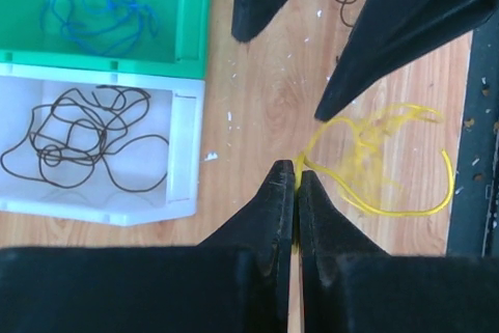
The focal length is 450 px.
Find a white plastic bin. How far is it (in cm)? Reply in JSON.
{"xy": [10, 87], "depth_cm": 38.4}
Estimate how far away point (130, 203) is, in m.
0.385
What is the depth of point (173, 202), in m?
0.383
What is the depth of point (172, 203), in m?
0.383
